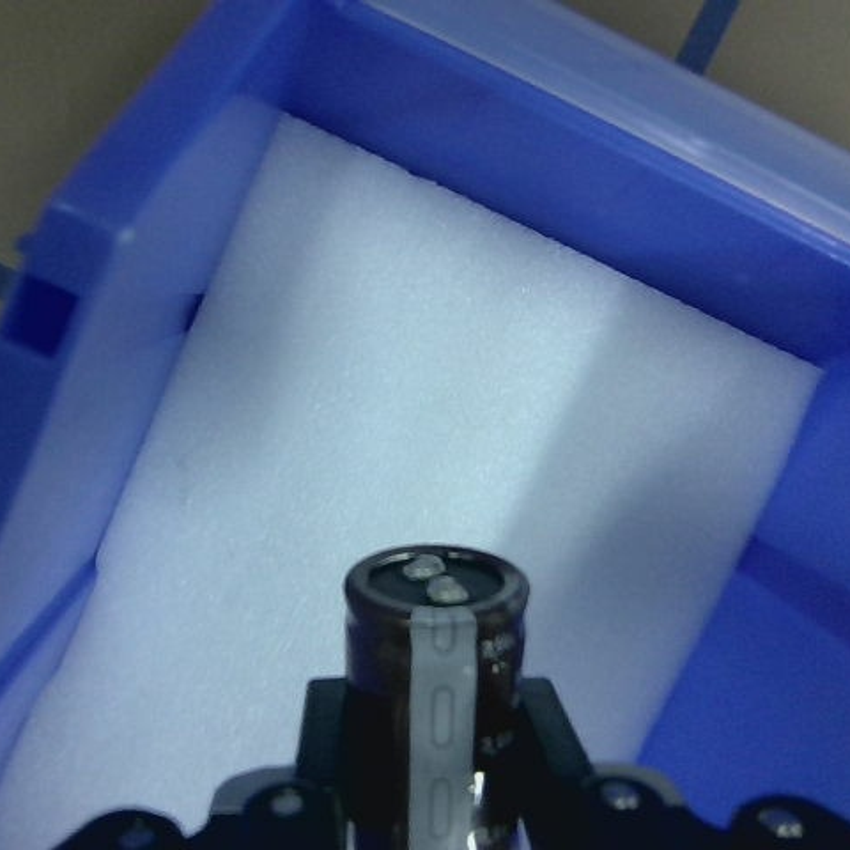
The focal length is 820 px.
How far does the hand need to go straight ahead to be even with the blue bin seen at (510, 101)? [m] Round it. Still 0.05m.
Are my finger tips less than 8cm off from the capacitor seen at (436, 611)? yes
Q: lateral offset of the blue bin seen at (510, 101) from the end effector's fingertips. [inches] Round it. From here, 1in to the right.
